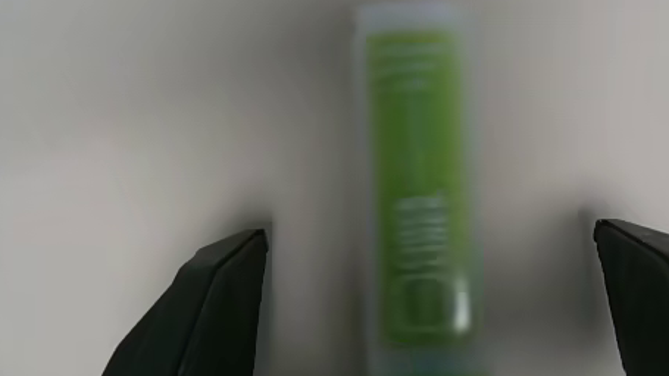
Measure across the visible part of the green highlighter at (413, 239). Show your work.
Physical size ≈ 2.2 cm
Endpoints: (367, 243), (471, 236)
Size in the image = √((471 − 367)² + (243 − 236)²) = 104 px
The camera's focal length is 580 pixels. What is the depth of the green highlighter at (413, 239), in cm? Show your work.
Depth = focal length × physical size / size in the image = 580 × 2.2 / 104 = 12.3 cm
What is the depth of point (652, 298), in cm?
9.9
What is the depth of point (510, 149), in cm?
12.4
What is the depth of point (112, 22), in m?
0.125
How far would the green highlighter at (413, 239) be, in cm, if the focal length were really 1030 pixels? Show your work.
Depth = focal length × physical size / size in the image = 1030 × 2.2 / 104 = 21.8 cm
